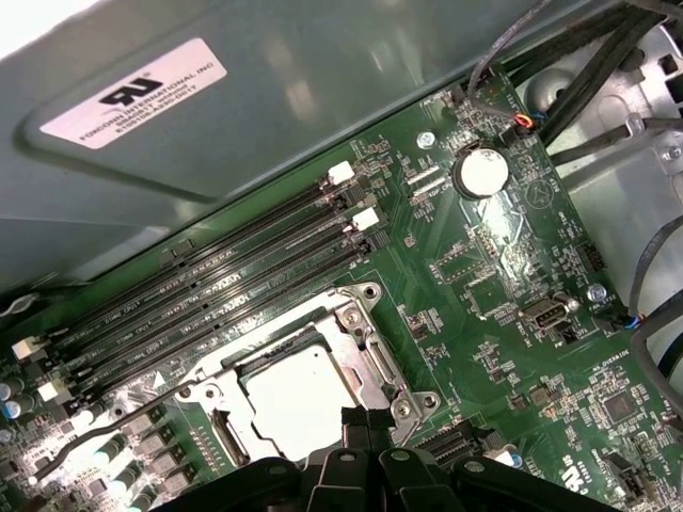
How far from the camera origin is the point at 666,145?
192mm

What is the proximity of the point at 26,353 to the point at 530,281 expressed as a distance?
0.21 m

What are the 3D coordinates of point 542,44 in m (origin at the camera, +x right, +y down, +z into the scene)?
(0.093, -0.100, 0.192)

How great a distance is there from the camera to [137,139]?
8.7cm

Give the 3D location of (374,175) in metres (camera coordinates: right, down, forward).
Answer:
(0.014, -0.037, 0.183)

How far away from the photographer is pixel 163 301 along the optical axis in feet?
0.61

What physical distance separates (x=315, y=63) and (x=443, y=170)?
0.322 ft

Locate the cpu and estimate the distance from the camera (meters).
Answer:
(294,398), 0.181 meters

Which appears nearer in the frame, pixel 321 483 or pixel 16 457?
pixel 321 483

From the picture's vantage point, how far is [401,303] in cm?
18.6

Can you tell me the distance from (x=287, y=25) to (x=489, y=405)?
0.570ft

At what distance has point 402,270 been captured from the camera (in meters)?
0.18

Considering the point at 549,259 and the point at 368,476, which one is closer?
the point at 368,476

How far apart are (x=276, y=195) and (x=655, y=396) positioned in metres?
0.19

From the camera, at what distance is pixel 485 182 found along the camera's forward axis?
0.582 ft

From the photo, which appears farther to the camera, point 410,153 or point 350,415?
point 410,153

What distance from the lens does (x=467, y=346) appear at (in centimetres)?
18.7

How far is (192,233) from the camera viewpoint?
183 mm
